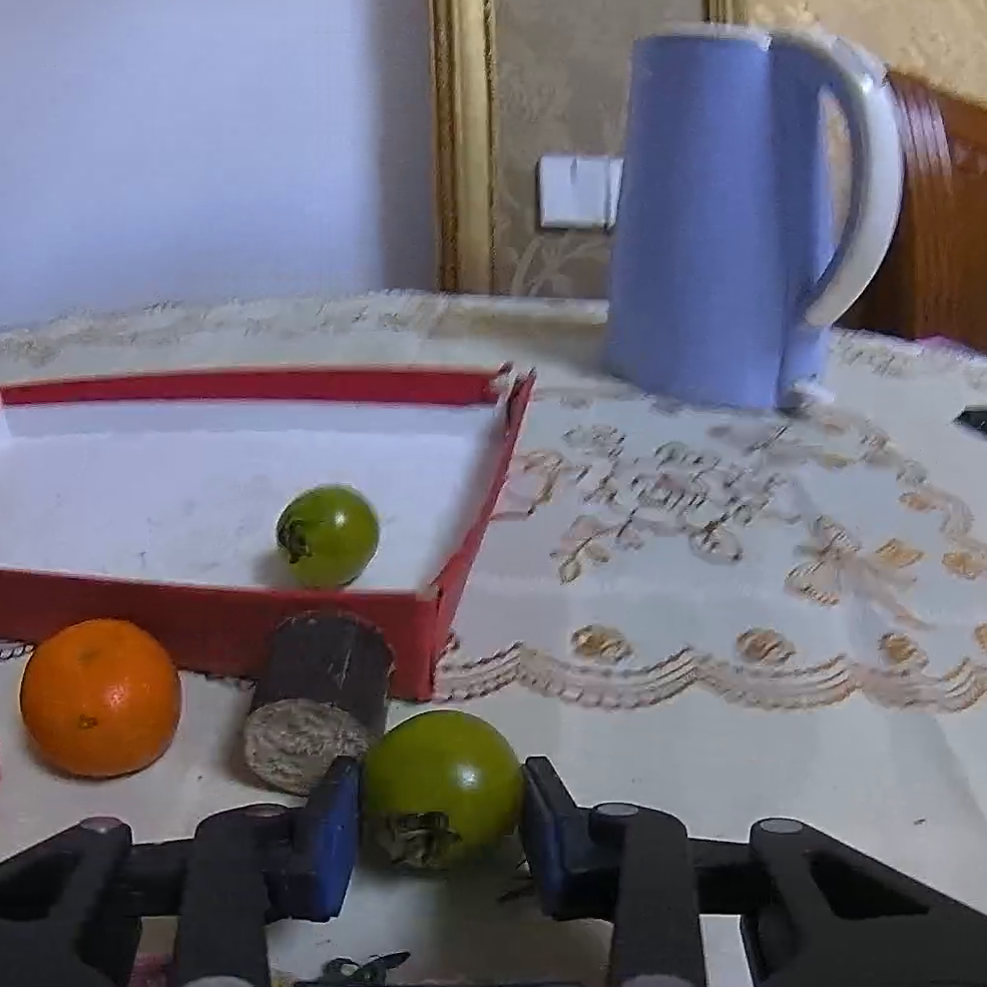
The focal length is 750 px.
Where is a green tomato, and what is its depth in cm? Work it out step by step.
Pixel: (328, 531)
Edge pixels: (284, 559), (374, 514)
Size in pixels = sqrt((374 - 284)^2 + (559 - 514)^2) = 101 px
Real size ≈ 3.2 cm
Depth = focal length * real size / size in pixels = 750 * 3.2 / 101 = 23.8 cm
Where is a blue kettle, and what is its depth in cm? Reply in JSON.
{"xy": [728, 278], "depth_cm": 36.5}
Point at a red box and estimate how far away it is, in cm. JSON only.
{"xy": [199, 454], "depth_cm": 34.7}
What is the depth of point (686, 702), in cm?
19.7
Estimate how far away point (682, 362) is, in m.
0.400
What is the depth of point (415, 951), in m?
0.137
